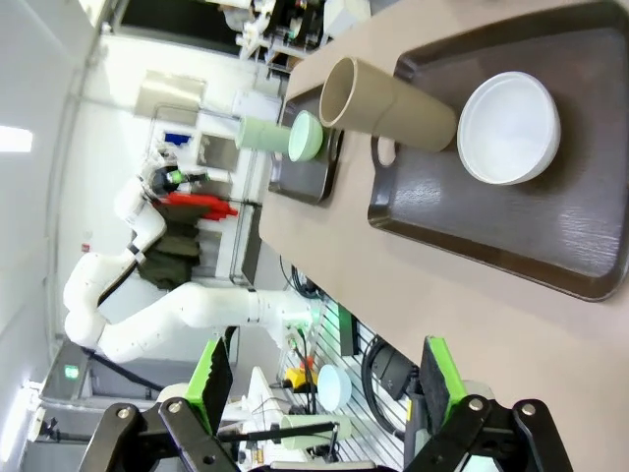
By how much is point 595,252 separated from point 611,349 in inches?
3.43

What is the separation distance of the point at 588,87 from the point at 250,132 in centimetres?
73.6

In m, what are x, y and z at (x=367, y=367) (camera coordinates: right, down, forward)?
(0.116, 0.277, 0.763)

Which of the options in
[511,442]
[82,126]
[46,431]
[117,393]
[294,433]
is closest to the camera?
[511,442]

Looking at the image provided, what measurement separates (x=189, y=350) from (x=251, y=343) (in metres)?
0.937

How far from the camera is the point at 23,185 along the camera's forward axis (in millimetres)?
2610

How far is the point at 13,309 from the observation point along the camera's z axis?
268.6 centimetres

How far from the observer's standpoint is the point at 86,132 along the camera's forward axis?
3.490 metres

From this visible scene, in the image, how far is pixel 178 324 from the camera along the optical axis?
0.897 metres

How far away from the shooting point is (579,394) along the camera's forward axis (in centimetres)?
23.7

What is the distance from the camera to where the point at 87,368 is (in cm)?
404.1

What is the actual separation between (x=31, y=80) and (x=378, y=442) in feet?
11.986

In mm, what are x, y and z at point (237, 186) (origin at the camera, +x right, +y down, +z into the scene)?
(-978, -717, 4371)

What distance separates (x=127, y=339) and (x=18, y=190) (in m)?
2.980

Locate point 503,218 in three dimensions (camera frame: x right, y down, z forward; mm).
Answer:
(203, -27, 348)

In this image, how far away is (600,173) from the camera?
242mm

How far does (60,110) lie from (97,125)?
0.560m

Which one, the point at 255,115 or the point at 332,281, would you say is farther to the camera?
the point at 255,115

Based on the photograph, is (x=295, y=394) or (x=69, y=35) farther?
(x=69, y=35)

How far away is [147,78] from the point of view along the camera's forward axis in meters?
3.599

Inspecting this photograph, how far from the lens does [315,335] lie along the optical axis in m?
1.018

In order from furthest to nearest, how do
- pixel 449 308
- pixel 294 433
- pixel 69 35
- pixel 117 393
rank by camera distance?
pixel 117 393 > pixel 69 35 > pixel 294 433 > pixel 449 308
